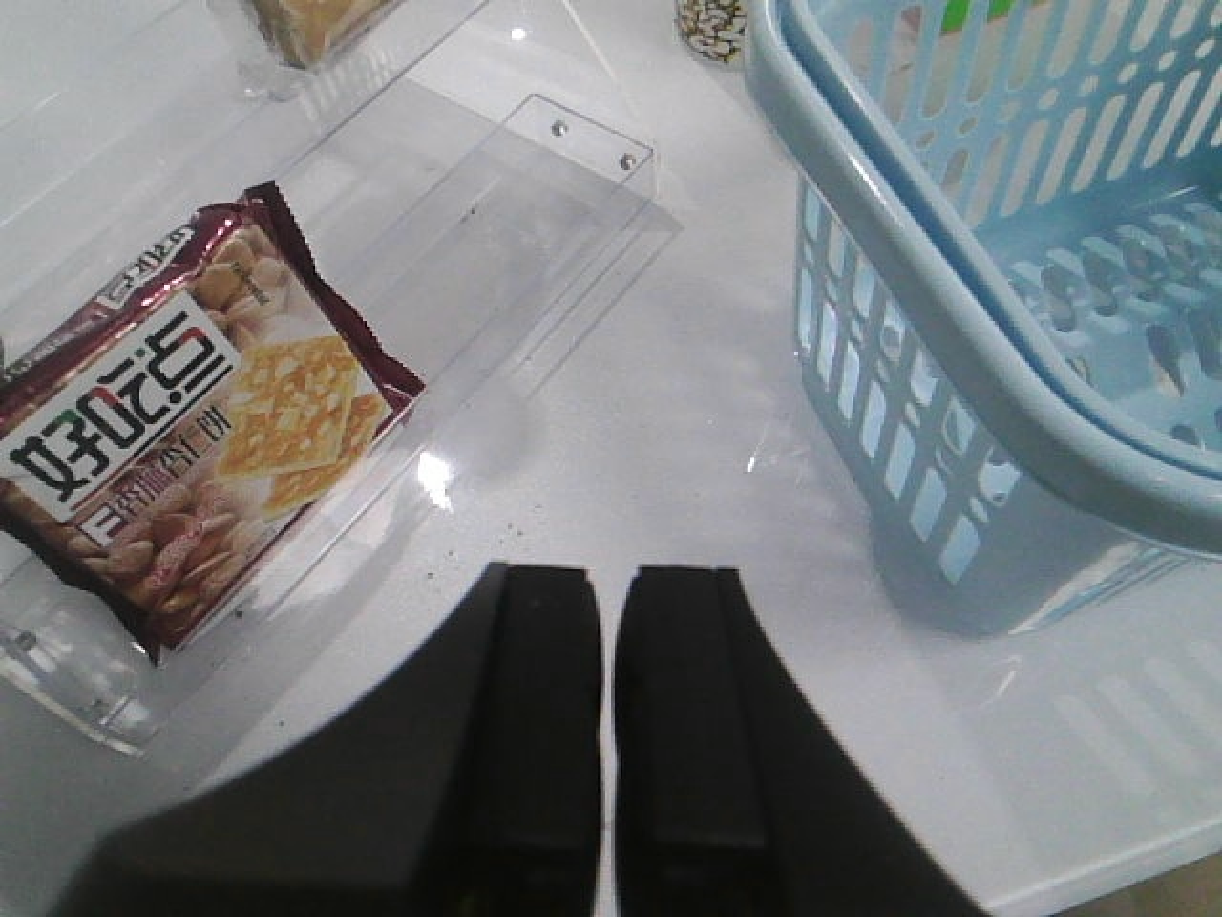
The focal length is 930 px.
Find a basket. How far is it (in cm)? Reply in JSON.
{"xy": [1012, 161], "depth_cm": 40.8}
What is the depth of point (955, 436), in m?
0.296
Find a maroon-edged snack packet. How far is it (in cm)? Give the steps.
Pixel: (214, 390)
Edges: (39, 553), (337, 297)
Apparent size = sqrt((337 - 39)^2 + (553 - 297)^2) = 393 px
True size ≈ 13.5 cm
Distance from the camera = focal length * true size / apparent size = 930 * 13.5 / 393 = 31.9 cm
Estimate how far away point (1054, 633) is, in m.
0.367
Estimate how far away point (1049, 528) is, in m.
0.267
